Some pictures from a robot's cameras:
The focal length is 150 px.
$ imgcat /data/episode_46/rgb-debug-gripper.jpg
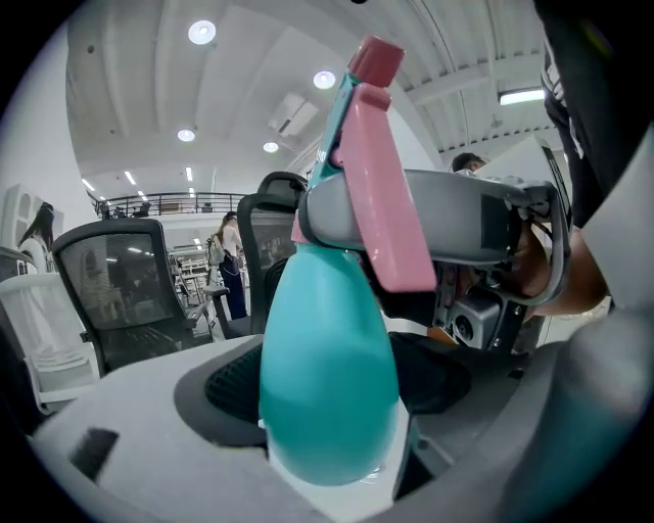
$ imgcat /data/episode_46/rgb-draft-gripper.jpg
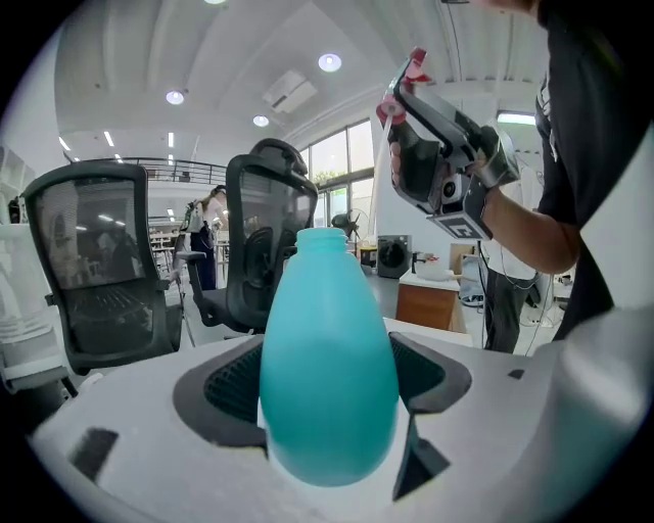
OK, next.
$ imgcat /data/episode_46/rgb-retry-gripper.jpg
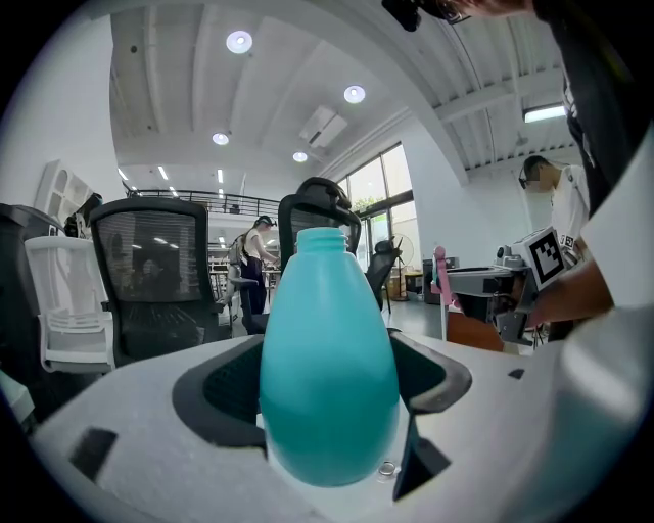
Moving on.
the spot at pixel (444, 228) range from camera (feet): 9
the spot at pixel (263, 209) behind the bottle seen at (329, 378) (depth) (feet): 17
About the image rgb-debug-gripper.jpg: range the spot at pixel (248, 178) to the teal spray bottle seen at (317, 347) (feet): 21
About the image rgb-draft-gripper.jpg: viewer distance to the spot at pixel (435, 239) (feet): 9
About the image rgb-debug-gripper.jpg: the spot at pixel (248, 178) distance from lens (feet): 16
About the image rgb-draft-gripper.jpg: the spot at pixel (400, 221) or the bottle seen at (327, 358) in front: bottle seen at (327, 358)
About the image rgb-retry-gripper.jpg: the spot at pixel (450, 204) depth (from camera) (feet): 9
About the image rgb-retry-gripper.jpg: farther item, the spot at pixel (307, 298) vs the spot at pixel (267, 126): spot at pixel (267, 126)
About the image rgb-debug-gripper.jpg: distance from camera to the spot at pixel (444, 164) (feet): 8
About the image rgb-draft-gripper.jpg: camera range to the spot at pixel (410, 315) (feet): 3
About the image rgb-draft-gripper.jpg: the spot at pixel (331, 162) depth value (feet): 14
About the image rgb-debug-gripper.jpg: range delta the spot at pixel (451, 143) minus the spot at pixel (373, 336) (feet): 6
